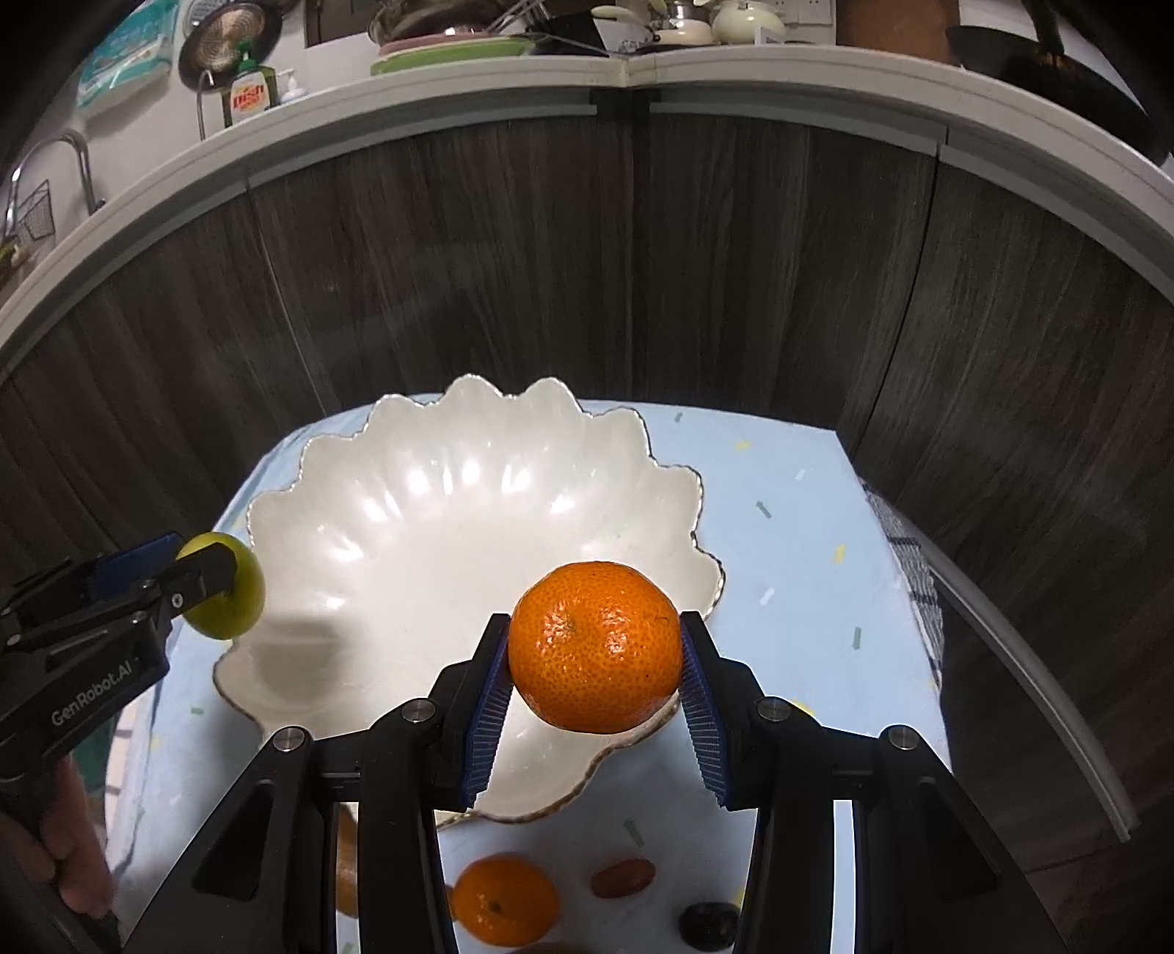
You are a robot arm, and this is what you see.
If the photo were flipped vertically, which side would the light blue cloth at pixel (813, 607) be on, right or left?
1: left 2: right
2
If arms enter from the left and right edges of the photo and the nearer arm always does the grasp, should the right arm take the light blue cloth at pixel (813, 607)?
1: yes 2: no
1
